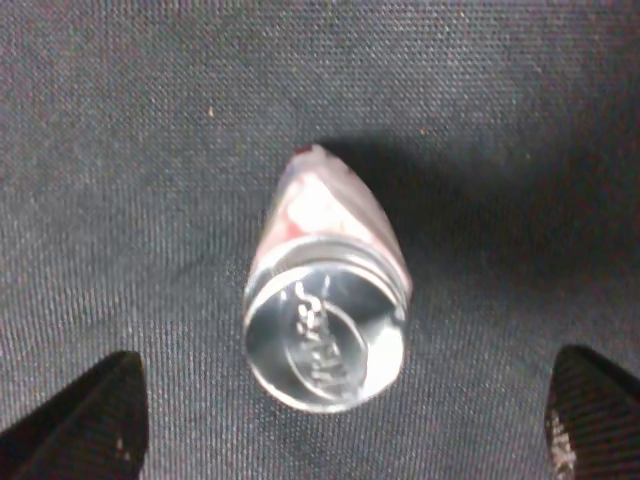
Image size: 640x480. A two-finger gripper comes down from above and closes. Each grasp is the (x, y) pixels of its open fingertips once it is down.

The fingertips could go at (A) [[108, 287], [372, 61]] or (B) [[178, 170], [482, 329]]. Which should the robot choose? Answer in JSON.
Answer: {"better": "B", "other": "misses"}

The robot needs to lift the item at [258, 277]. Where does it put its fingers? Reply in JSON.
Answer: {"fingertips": [[204, 275], [451, 270]]}

